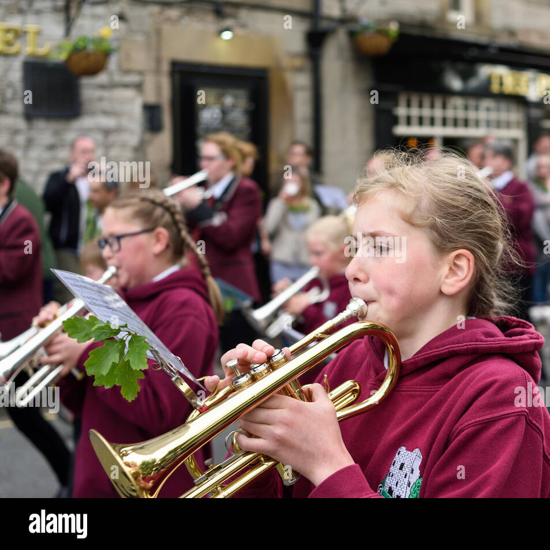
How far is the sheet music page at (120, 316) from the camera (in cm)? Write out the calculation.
Endpoints: (53, 270), (203, 388)
Real size ≈ 39.4 cm
Size in the image = √((203 − 53)² + (388 − 270)²) = 191 px
Focal length ≈ 810 px
Depth = focal length × real size / size in the image = 810 × 39.4 / 191 = 167.1 cm
